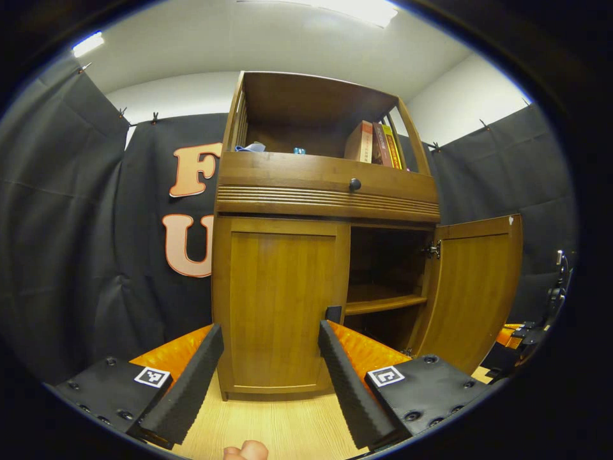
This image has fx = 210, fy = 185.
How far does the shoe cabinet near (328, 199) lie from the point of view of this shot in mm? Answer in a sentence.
Seen from the camera, the shoe cabinet near (328, 199) lies at a depth of 415 mm.
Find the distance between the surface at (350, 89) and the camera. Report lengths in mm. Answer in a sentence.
The surface at (350, 89) is at a depth of 614 mm.
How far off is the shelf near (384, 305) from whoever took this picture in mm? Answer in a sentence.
The shelf near (384, 305) sits 457 mm from the camera.
